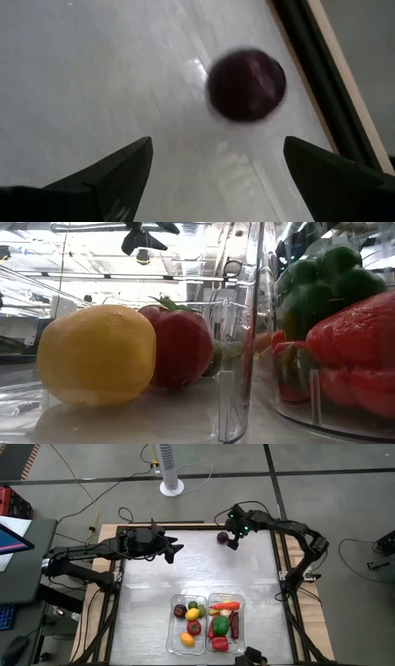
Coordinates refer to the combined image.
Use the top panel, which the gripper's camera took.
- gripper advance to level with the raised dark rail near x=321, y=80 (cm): 12.2
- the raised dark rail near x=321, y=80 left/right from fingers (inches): right 4.8
